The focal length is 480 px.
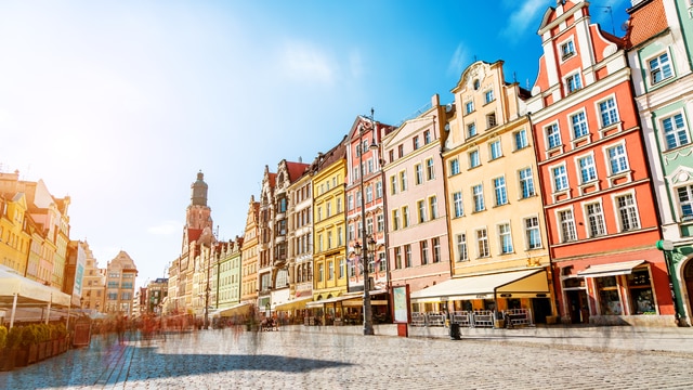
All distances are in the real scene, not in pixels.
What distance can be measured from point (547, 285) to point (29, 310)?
24726mm

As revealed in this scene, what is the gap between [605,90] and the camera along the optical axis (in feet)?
79.0

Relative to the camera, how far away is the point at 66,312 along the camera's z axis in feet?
86.3

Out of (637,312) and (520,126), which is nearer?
(637,312)

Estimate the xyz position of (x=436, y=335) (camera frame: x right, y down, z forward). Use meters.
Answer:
(4.02, 6.24, 21.36)

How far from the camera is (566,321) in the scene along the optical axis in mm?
24609

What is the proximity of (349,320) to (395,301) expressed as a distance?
678 centimetres

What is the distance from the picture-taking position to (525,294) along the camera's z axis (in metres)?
24.5

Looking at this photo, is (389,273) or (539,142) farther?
(389,273)

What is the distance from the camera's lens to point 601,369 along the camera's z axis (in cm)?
962

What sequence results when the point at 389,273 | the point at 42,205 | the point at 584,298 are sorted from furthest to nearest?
1. the point at 42,205
2. the point at 389,273
3. the point at 584,298

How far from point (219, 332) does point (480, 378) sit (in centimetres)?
3252

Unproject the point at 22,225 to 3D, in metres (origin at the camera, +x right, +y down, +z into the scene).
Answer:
(-28.78, 2.74, 42.59)

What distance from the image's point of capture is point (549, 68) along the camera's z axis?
27469 mm

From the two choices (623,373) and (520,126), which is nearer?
(623,373)

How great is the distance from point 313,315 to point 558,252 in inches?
996

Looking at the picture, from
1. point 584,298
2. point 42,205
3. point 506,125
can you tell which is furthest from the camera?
point 42,205

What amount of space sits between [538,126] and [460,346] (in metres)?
16.3

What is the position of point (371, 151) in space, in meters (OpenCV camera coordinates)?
(2.26, -3.90, 42.66)

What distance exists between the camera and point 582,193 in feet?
81.5

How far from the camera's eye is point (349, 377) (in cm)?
970

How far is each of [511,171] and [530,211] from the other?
2.82 m

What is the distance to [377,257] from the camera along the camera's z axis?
129 ft
